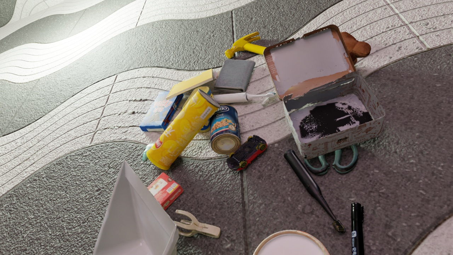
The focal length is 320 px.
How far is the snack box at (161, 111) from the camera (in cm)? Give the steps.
Opposite edges: (168, 91), (144, 131)
True size parallel to the image plane ≈ 14.5 cm
Size in the image = √((168 − 144)² + (131 − 91)²) = 47 px
Distance = focal length × true size / size in the image = 320 × 14.5 / 47 = 98.7 cm
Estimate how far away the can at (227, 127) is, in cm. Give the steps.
Opposite edges: (221, 105), (227, 155)
True size parallel to the image plane ≈ 12.8 cm
Size in the image = √((227 − 221)² + (155 − 105)²) = 50 px
Distance = focal length × true size / size in the image = 320 × 12.8 / 50 = 81.9 cm
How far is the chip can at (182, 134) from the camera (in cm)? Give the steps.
Opposite edges: (209, 95), (154, 164)
True size parallel to the image plane ≈ 22.1 cm
Size in the image = √((209 − 154)² + (164 − 95)²) = 88 px
Distance = focal length × true size / size in the image = 320 × 22.1 / 88 = 80.4 cm
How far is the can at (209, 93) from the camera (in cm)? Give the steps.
Opposite edges: (203, 86), (199, 132)
True size parallel to the image plane ≈ 12.8 cm
Size in the image = √((203 − 199)² + (132 − 86)²) = 46 px
Distance = focal length × true size / size in the image = 320 × 12.8 / 46 = 89.0 cm
